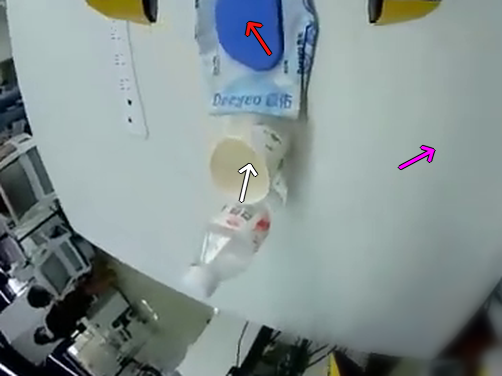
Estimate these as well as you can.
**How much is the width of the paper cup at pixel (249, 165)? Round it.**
~0.06 m

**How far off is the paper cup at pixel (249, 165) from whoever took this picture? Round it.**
~0.27 m

